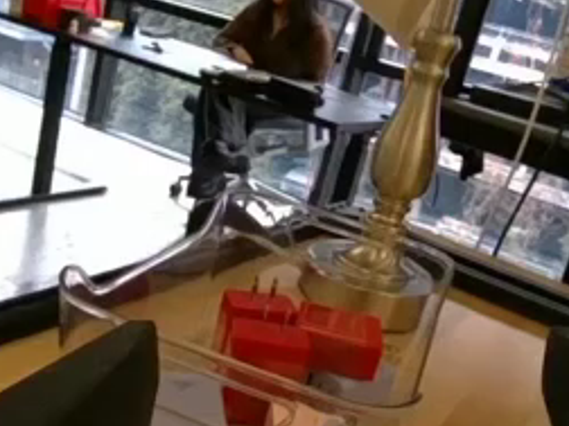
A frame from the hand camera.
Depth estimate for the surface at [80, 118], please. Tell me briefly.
Along the camera's viewing axis, the surface at [80, 118] is 432.9 cm out.
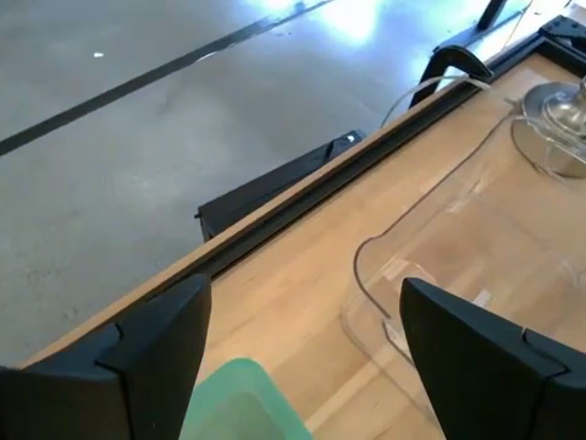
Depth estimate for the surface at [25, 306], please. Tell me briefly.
Along the camera's viewing axis, the surface at [25, 306] is 114.2 cm out.
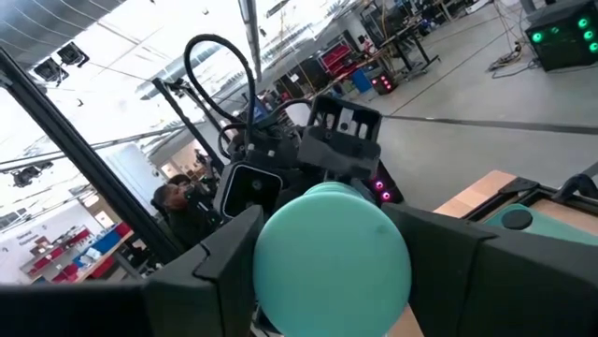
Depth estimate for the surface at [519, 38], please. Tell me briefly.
Along the camera's viewing axis, the surface at [519, 38] is 401.5 cm out.
